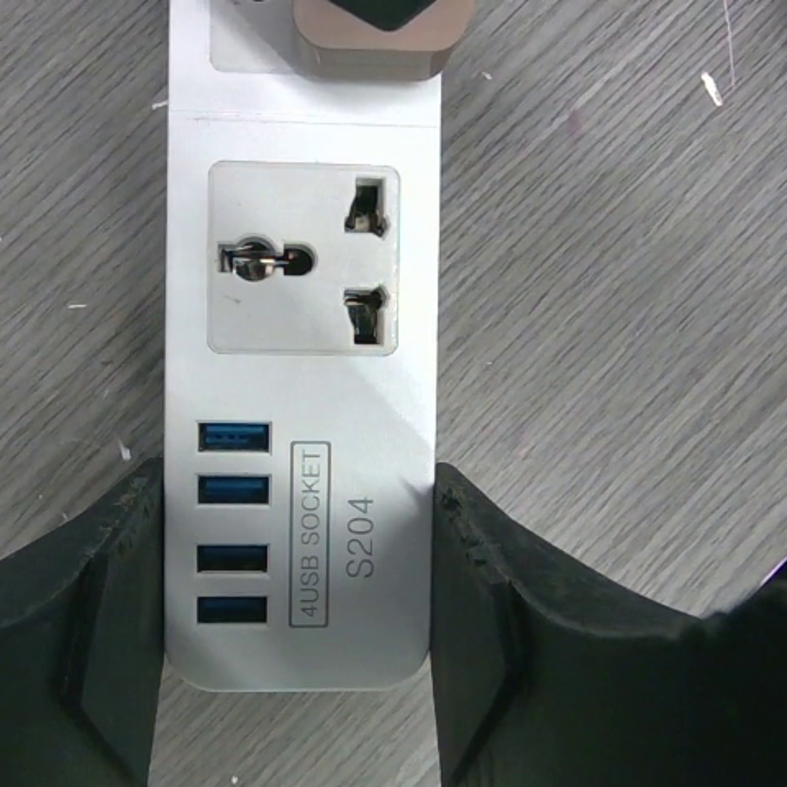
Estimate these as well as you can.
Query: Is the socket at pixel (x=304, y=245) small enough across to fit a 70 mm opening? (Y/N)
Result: Y
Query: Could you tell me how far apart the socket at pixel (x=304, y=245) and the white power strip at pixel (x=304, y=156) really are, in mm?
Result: About 15 mm
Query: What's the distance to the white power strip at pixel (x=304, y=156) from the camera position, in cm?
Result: About 12.4 cm
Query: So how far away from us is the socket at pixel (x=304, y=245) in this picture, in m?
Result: About 0.125 m
